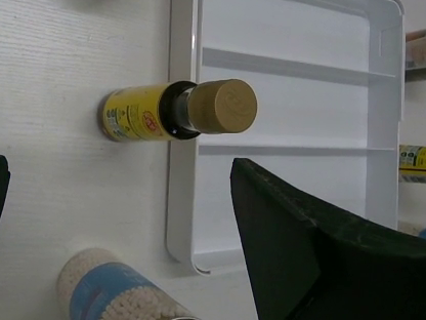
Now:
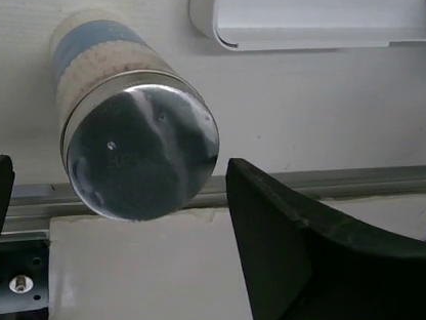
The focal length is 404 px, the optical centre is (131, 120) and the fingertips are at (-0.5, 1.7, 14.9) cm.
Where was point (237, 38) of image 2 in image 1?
[208, 265]
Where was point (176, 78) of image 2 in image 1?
out of view
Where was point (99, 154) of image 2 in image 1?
out of view
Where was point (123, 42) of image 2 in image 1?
[144, 288]
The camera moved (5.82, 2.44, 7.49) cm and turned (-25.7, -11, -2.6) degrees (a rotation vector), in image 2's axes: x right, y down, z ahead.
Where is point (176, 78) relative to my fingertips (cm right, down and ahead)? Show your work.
Match in image 1: out of view, so can't triangulate
Depth by eye ~ 14.8 cm
Right of the camera = (x - centre x) * depth / focal length = (176 - 131) * 14.8 / 404 = 1.6 cm
Down from the camera = (y - centre y) * depth / focal length = (78 - 120) * 14.8 / 404 = -1.5 cm
Offset = (right, down, depth) - fingertips = (1.6, -1.5, 14.8) - (-0.5, 1.7, 14.9) = (2.1, -3.2, -0.1) cm
If I closed now, would that point be between the fingertips? no
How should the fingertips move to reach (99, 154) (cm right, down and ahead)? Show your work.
Match in image 1: out of view, so can't triangulate
Depth by eye ~ 14.1 cm
Right of the camera = (x - centre x) * depth / focal length = (99 - 131) * 14.1 / 404 = -1.1 cm
Down from the camera = (y - centre y) * depth / focal length = (154 - 120) * 14.1 / 404 = 1.2 cm
Offset = (right, down, depth) - fingertips = (-1.1, 1.2, 14.1) - (-0.5, 1.7, 14.9) = (-0.6, -0.5, -0.8) cm
If I closed now, would that point be between the fingertips? yes
